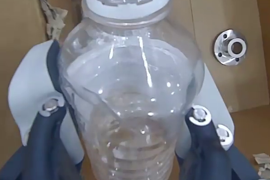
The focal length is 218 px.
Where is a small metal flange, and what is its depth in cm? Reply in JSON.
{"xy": [231, 46], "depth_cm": 34.9}
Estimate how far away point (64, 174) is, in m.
0.08
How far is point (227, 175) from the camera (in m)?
0.07
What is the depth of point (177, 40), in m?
0.10
